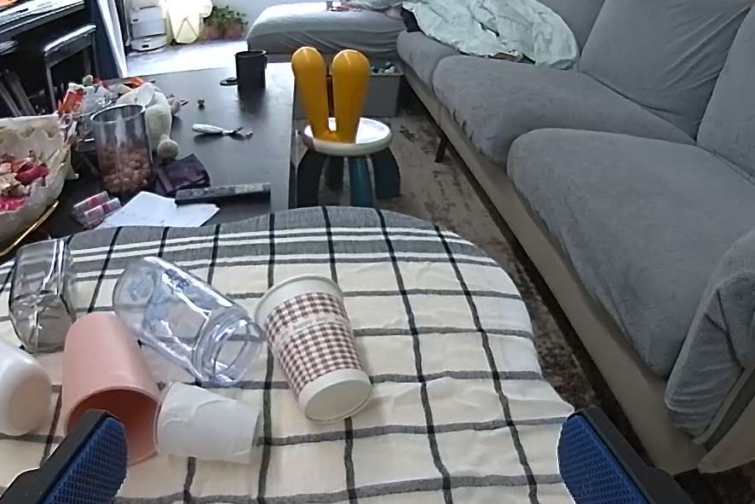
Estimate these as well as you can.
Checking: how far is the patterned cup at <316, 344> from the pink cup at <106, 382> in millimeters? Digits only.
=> 145
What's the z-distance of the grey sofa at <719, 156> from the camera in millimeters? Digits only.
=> 1085
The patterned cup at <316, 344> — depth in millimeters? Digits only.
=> 361
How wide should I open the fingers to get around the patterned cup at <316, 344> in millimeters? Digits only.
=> 59
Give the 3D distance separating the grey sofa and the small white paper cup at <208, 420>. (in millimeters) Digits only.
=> 1363
